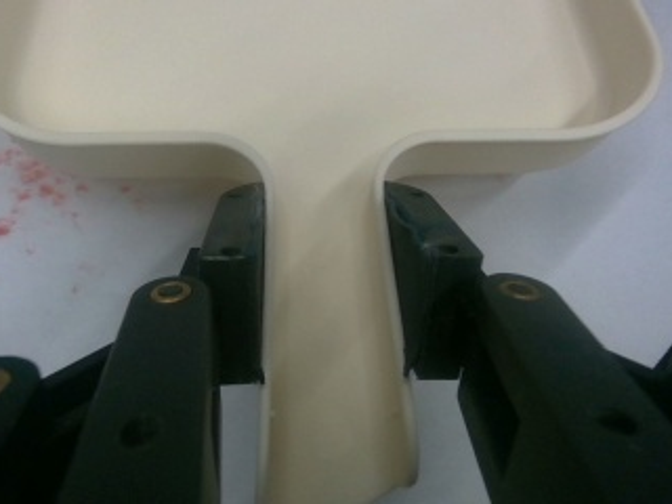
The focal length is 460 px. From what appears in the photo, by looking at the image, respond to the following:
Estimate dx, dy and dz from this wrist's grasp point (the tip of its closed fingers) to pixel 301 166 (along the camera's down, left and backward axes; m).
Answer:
(-0.016, 0.004, -0.002)

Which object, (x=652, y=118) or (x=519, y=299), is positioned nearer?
(x=519, y=299)

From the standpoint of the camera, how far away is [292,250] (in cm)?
10.6

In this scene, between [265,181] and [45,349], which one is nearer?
[265,181]

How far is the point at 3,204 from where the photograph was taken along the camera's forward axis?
0.13 m

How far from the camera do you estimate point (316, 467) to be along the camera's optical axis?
9.1 cm

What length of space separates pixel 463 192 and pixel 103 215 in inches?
4.24

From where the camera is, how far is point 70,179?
0.431ft

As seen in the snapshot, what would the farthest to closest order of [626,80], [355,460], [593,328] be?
[593,328] > [626,80] > [355,460]

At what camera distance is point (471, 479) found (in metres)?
0.12

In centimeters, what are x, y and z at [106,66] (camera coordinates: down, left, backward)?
(-4.8, 6.0, -11.3)

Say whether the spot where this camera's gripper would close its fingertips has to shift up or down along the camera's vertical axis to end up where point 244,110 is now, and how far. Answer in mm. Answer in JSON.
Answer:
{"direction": "up", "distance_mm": 31}

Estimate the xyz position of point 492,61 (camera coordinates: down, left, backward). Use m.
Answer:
(-0.050, -0.041, -0.124)

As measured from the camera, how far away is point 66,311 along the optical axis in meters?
0.12

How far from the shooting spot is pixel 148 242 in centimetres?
12.9

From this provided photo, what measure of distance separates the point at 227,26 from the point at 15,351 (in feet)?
0.35

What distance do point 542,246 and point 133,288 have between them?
0.12 m

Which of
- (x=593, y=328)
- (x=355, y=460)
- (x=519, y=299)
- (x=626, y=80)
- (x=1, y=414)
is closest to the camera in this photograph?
(x=1, y=414)

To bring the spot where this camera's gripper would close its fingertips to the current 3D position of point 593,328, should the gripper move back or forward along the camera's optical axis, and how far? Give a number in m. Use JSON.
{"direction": "forward", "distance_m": 0.028}

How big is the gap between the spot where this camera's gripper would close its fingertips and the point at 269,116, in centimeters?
3.3

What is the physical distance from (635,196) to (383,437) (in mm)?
112

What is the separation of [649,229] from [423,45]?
0.290 feet

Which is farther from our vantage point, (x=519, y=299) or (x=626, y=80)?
(x=626, y=80)

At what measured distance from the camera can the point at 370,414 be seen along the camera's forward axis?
9.5cm

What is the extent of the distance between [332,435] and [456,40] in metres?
0.11

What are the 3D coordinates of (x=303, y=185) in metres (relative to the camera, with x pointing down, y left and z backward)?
(-0.016, 0.008, -0.108)

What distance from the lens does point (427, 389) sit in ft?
0.39
